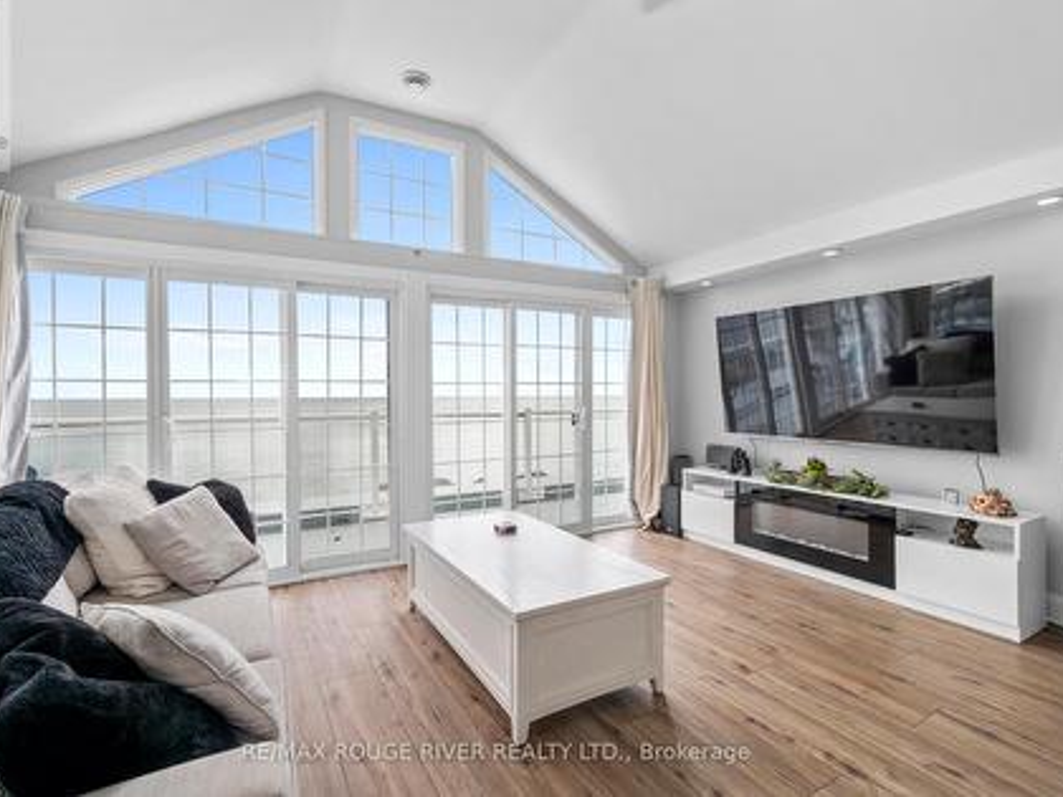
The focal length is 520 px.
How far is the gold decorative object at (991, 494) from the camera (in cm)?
279.5
